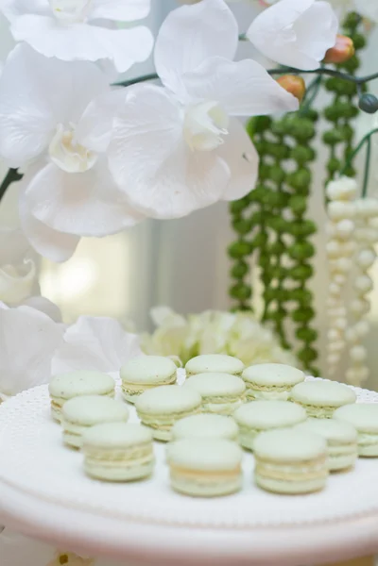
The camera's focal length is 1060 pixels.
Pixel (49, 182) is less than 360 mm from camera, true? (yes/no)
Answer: no
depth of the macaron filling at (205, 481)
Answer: The camera is 22.5 in from the macaron filling at (205, 481).
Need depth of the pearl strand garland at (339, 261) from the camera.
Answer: The depth is 37.2 in.
